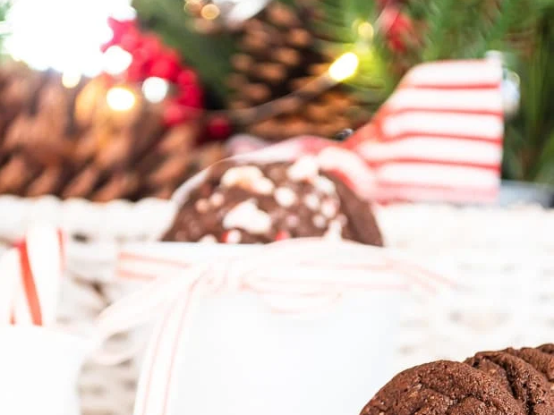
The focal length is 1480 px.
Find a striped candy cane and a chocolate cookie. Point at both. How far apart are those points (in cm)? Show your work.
Striped candy cane: pixel (27, 281), depth ≈ 53.6 cm
Chocolate cookie: pixel (272, 207), depth ≈ 54.5 cm
Offset across the image ≈ 9.3 cm
Depth offset = 54.5 − 53.6 = 0.9 cm
Total distance = √(offset across the image² + depth offset²) = √(9.3² + 0.9²) = 9.3 cm
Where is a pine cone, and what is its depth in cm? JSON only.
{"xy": [65, 139], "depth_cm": 67.7}
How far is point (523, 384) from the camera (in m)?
0.458
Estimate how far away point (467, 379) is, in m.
0.455
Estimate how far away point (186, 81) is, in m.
0.779
